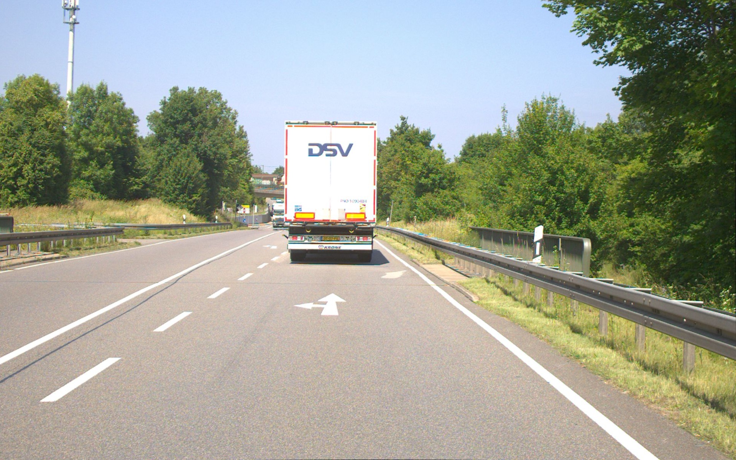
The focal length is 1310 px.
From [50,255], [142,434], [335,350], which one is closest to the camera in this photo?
[142,434]

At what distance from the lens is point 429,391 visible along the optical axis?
10900 mm

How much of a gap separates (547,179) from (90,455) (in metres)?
38.1

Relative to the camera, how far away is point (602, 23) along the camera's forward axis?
2295cm

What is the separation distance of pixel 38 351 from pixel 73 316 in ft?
14.1

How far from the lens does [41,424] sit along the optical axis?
9.02 metres

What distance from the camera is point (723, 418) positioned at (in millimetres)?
9503

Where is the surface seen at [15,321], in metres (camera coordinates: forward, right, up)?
(16.90, -4.51, -1.23)

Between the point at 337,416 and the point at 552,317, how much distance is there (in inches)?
353

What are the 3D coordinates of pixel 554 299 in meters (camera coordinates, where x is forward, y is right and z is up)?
(19.83, 2.85, -1.12)

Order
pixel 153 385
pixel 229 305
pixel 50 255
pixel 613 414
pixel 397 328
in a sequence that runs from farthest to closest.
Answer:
pixel 50 255, pixel 229 305, pixel 397 328, pixel 153 385, pixel 613 414

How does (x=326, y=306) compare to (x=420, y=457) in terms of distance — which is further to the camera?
(x=326, y=306)

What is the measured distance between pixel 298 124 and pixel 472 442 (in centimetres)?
2768

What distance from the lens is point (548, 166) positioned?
45722mm

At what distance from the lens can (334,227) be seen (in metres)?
39.1

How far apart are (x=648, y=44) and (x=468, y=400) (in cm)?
1348

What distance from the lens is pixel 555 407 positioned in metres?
10.0

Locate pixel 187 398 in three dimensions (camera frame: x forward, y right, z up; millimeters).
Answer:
(10333, -1404, -1355)

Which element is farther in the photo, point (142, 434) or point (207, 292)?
point (207, 292)

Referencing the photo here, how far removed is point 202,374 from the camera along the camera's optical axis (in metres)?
11.8

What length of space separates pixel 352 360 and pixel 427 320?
201 inches

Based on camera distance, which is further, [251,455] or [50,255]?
[50,255]

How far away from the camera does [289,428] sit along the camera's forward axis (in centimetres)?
902
